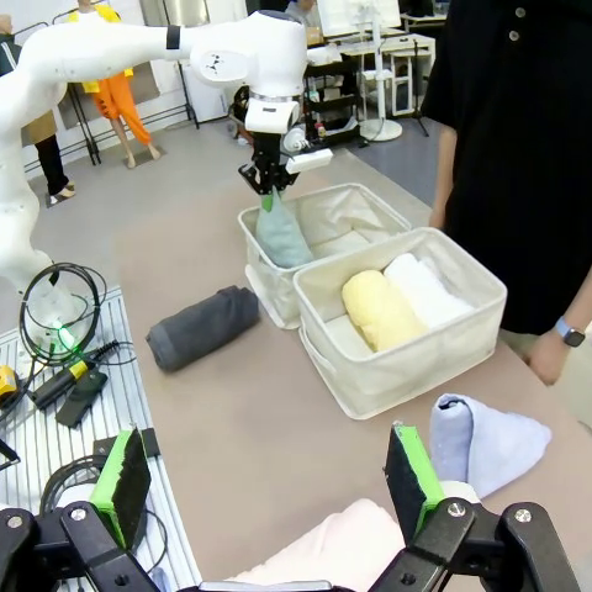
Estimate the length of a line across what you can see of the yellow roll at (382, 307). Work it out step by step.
True span ≈ 9.3 cm
Opposite edges: (356, 326), (402, 295)
Span in pixels = √((402 − 356)² + (326 − 295)²) = 55 px
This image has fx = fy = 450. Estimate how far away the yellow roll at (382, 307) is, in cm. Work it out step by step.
Distance = focal length × true span / span in pixels = 450 × 9.3 / 55 = 76.1 cm
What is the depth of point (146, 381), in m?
0.772
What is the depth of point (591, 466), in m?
0.514
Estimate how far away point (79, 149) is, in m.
4.002
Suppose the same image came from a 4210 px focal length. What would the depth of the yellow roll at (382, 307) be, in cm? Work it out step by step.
Distance = focal length × true span / span in pixels = 4210 × 9.3 / 55 = 711.9 cm
